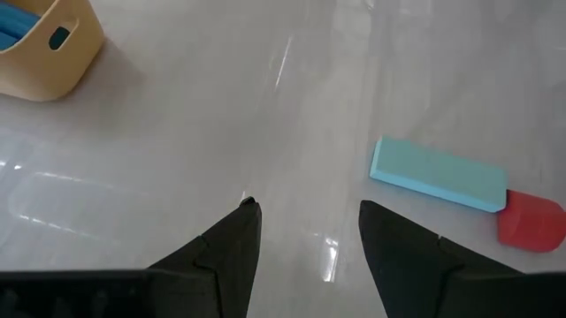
Please compute the straight-line distance between the small red block located at (531, 220) and the pale mint-teal bar located at (439, 173).
[A] 62mm
[B] 88mm
Answer: [A] 62mm
Need depth of the pale mint-teal bar located at (439, 173) from the camera.
[A] 113mm
[B] 64mm
[C] 198mm
Answer: [C] 198mm
How far back from the lens is the small red block located at (531, 220)?
[A] 389mm
[B] 183mm
Answer: [B] 183mm
Tell me how far into the scene the point at (87, 71) sits, measured from the camera.
[A] 242mm
[B] 356mm
Answer: [A] 242mm
Along the viewing direction, how far away is the point at (534, 237)?
[A] 87mm
[B] 182mm
Answer: [B] 182mm
Is the point at (208, 67) more remote from the camera than the point at (193, 222)?
[A] Yes
[B] No
Answer: [A] Yes
